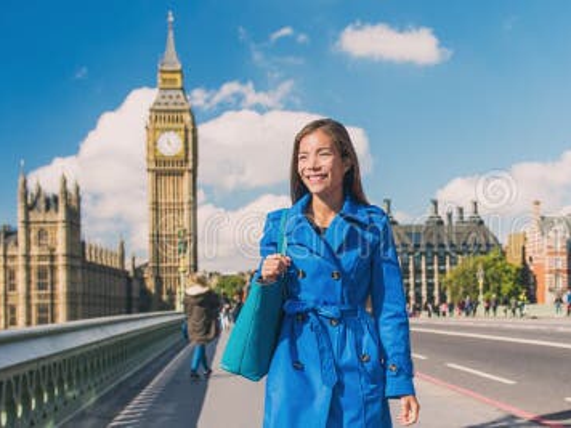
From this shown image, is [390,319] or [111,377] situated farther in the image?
[111,377]

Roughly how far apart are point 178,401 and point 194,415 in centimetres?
173

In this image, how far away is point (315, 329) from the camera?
137 inches

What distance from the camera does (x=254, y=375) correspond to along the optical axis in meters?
3.55

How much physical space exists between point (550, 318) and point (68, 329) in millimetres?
50617

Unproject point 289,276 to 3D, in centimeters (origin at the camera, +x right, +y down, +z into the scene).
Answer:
(2, 24, 362)

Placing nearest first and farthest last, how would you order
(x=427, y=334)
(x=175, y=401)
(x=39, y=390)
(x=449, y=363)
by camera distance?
(x=39, y=390), (x=175, y=401), (x=449, y=363), (x=427, y=334)

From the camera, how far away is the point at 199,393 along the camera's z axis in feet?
42.9

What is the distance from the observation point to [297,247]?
142 inches

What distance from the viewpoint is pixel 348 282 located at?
354cm

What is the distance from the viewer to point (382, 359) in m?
3.53

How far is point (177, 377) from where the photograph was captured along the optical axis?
54.0ft

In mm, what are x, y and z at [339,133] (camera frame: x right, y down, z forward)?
(217, -323, 3778)

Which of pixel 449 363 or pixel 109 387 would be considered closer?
pixel 109 387

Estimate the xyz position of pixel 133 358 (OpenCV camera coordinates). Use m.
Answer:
(-2.89, 2.78, 18.55)

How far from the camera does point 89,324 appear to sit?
12.2m

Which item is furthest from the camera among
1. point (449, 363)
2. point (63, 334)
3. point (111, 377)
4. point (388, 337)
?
point (449, 363)

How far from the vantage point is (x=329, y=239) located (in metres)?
3.62

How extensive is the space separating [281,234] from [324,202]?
237 mm

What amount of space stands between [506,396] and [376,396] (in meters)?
8.72

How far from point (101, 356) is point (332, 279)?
1026 cm

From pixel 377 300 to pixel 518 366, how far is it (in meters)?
13.1
